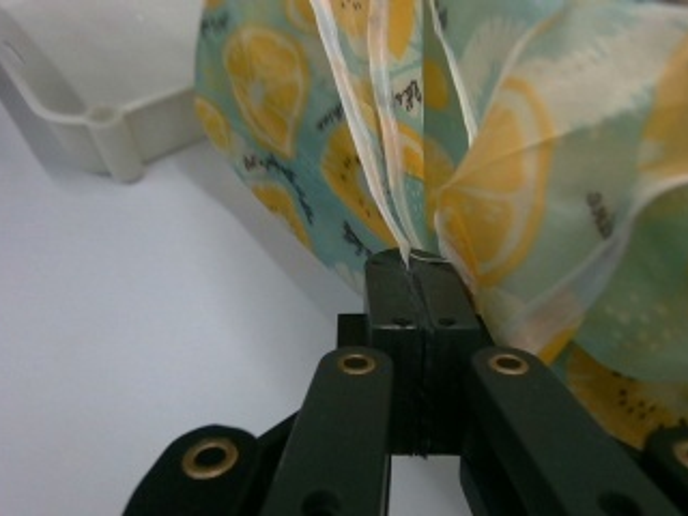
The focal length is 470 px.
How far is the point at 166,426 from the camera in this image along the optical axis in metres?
0.169

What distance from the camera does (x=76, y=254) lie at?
0.216 meters

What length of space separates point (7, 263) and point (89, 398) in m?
0.084

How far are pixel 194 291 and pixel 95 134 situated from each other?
0.088m

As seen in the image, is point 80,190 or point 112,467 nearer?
point 112,467

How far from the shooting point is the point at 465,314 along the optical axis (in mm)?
82

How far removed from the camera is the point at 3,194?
23.8cm

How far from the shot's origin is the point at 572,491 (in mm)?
46

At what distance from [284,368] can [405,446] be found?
10.6 centimetres

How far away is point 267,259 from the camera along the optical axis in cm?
21.6

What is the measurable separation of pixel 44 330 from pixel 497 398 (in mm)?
192

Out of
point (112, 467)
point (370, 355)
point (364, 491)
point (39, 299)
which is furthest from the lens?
point (39, 299)

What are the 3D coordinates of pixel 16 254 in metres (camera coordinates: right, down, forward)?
(-0.148, -0.001, 0.215)

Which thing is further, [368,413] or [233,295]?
[233,295]

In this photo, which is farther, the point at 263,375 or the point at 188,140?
the point at 188,140

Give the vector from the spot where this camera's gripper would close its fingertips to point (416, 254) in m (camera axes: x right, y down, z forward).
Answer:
(0.004, -0.007, 0.001)

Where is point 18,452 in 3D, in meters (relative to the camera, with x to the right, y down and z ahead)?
(-0.111, 0.066, 0.163)

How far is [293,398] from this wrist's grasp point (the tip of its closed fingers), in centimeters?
8.5

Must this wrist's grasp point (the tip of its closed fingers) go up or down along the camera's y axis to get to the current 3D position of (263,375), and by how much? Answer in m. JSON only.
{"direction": "down", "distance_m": 0.039}

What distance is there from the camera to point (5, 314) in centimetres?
19.6

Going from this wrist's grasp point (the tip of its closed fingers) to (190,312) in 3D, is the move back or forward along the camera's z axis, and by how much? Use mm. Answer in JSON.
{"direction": "forward", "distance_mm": 87}

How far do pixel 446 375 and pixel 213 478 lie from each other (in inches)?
1.64

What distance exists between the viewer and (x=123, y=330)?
0.633ft

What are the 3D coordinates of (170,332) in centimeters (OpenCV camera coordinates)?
(-7.0, 3.0, 19.3)

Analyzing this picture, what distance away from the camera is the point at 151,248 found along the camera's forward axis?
0.719ft

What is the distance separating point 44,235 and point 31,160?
58 millimetres

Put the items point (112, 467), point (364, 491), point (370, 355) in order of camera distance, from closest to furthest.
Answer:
point (364, 491) → point (370, 355) → point (112, 467)
